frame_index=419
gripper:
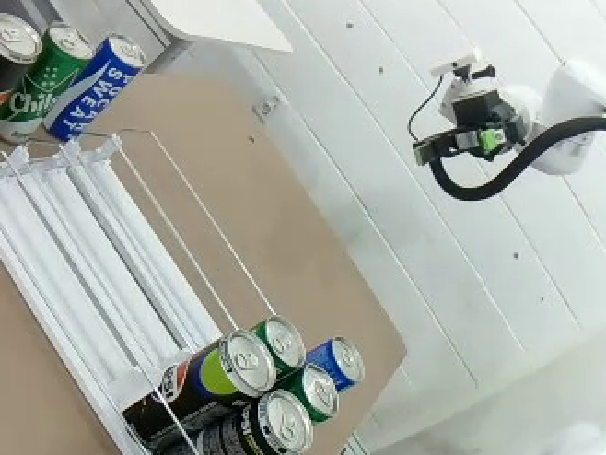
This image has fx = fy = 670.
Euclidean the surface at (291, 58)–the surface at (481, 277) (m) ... 0.94
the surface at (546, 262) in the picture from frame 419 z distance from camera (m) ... 1.95
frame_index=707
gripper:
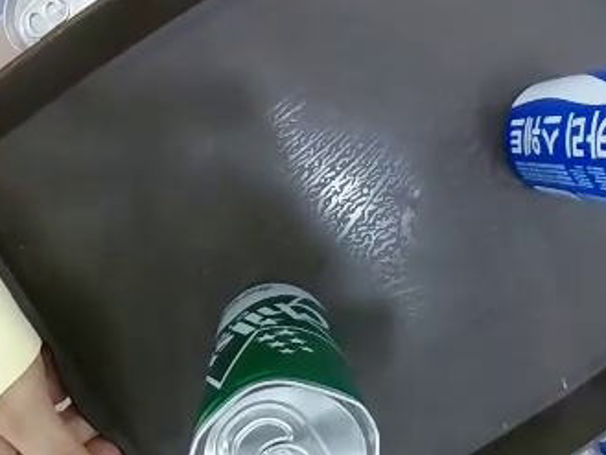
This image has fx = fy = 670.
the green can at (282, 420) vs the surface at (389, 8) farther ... surface at (389, 8)
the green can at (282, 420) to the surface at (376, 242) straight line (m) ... 0.14
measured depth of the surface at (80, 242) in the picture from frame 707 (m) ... 0.29
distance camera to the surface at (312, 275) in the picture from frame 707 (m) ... 0.30
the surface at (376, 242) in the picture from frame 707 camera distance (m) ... 0.29
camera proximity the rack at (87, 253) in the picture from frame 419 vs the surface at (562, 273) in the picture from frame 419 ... rack at (87, 253) in the picture from frame 419
